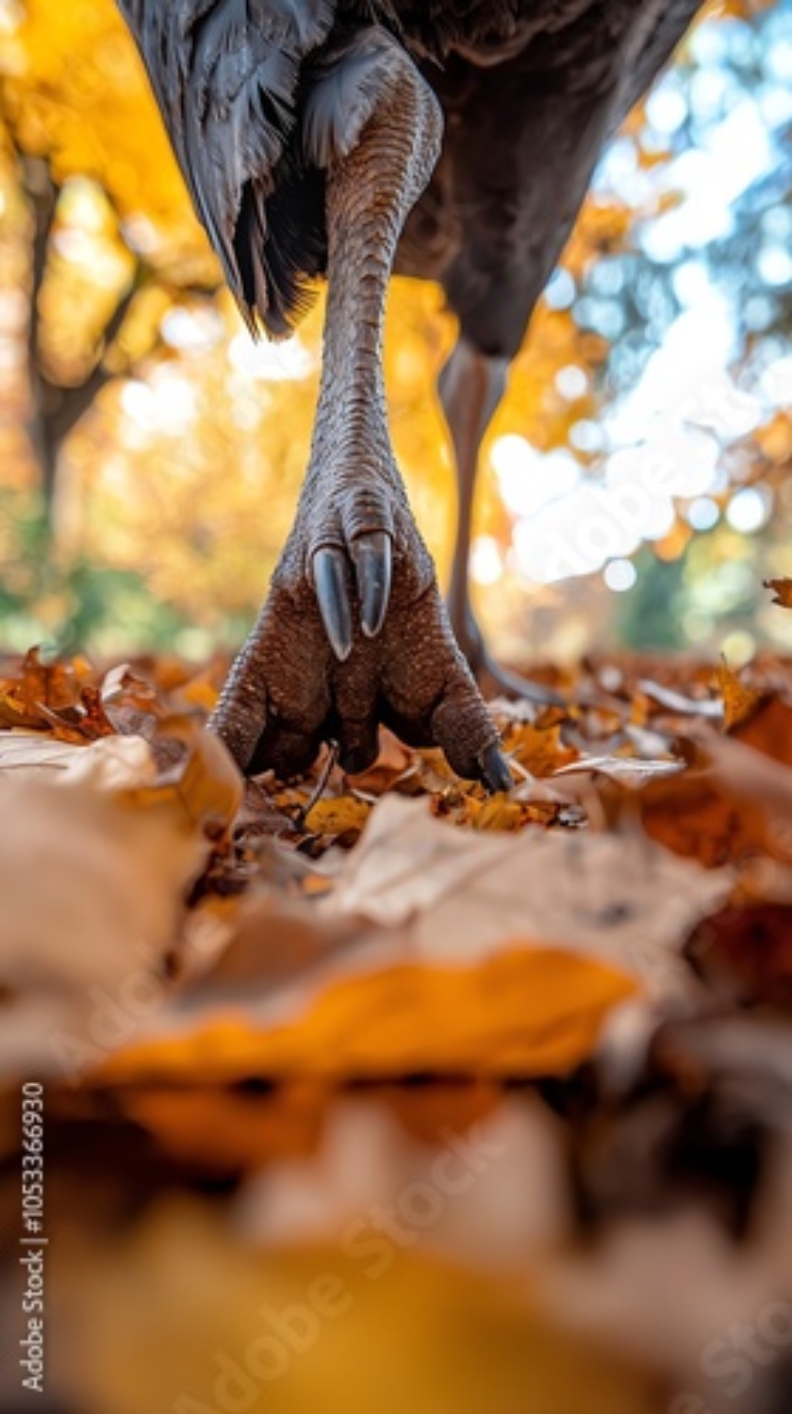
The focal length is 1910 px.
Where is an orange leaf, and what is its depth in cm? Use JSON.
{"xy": [405, 1022], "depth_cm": 53.4}
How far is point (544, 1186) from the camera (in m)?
0.519
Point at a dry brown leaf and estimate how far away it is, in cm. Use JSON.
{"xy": [527, 892], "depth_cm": 59.8}
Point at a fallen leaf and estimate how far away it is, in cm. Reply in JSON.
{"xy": [623, 767], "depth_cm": 83.6}
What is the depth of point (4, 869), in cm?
58.3
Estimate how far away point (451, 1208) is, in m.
0.513
